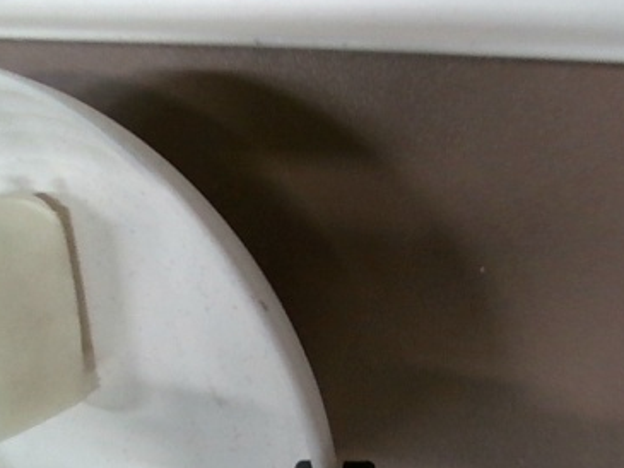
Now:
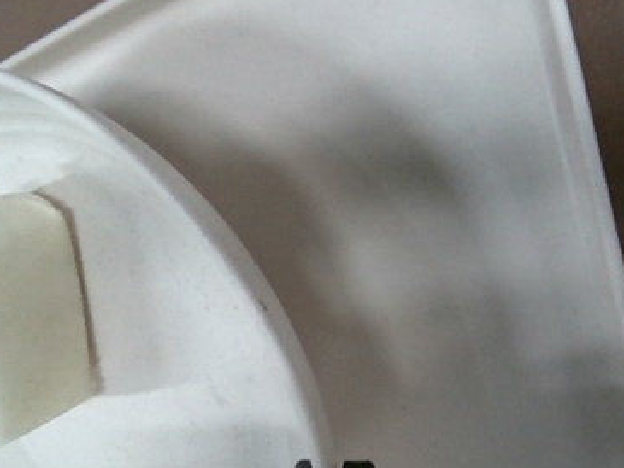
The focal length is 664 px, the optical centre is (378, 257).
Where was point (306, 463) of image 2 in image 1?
on the gripper
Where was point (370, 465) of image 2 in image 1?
on the gripper
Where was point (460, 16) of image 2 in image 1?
out of view
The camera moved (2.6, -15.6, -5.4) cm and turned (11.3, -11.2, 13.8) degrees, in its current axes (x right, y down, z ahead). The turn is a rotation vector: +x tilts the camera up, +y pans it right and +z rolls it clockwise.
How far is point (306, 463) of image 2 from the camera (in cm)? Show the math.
Match in image 1: it moves with the camera, so can't triangulate
Estimated depth ≈ 15.6 cm
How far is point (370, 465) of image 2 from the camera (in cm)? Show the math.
Match in image 1: it moves with the camera, so can't triangulate
Estimated depth ≈ 15.4 cm
